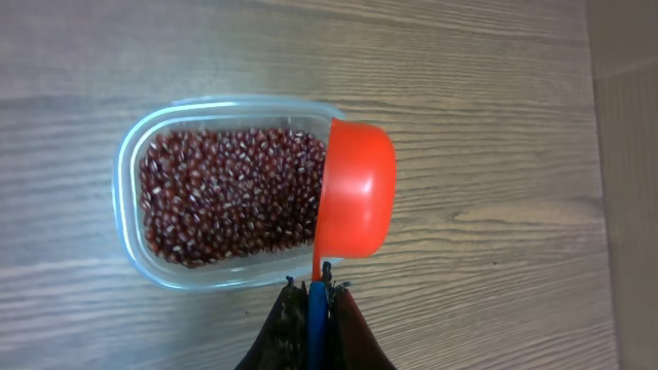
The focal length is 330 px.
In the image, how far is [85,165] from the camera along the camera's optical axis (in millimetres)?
242

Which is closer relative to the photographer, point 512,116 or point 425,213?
point 425,213

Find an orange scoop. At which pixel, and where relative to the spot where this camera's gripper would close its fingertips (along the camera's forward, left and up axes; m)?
(354,190), offset (0.027, -0.010, 0.032)

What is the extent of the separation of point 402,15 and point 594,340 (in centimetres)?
47.4

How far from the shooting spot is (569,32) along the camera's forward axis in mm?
436

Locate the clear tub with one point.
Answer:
(130,176)

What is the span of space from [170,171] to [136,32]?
0.126m

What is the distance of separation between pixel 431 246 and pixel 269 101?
0.227 metres

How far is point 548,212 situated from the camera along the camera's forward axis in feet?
1.344

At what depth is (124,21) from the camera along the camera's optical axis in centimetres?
25.4

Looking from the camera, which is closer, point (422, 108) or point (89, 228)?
point (89, 228)

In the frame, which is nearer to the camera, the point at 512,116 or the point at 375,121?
the point at 375,121

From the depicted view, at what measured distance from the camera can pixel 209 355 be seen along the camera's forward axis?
0.877 ft

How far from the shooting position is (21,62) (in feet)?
0.757

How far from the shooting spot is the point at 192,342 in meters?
0.263

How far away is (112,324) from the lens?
24.4cm

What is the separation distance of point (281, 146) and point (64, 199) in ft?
0.524

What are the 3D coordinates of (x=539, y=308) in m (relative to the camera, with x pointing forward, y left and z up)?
(0.399, -0.257, -0.151)

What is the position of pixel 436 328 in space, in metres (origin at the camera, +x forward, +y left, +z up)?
(0.345, -0.114, -0.151)
